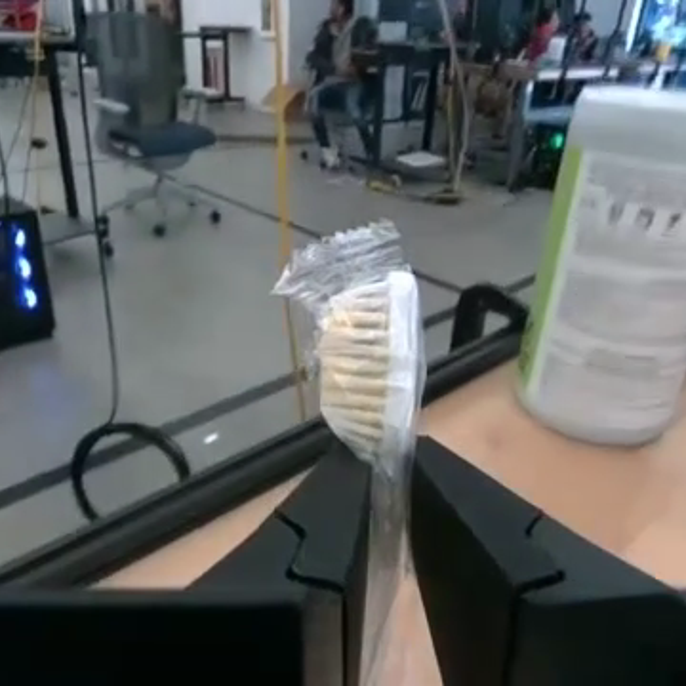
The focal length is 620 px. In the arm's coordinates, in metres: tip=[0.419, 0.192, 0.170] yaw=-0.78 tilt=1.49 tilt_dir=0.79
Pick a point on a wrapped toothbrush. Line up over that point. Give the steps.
Wrapped toothbrush: at (364, 372)
Spot straight below the gripper: (382, 456)
Offset right in the image ≈ -0.004 m
Offset up in the image ≈ 0.000 m
Image right, in the arm's axes = (cos(yaw), sin(yaw)) = (cos(-0.78), sin(-0.78)) = (0.711, -0.703)
Image up, in the arm's axes = (-sin(yaw), cos(yaw)) = (0.703, 0.711)
Move = offset right × image right + offset up × image up = -0.004 × (0.711, -0.703) + 0.000 × (0.703, 0.711) = (-0.003, 0.003) m
Goal = tip + move = (0.419, 0.192) + (-0.003, 0.003) = (0.416, 0.195) m
Distance to move = √((-0.003)² + 0.003²) = 0.004 m
Lined up before the move (within 0.02 m)? 0.004 < 0.02, so yes
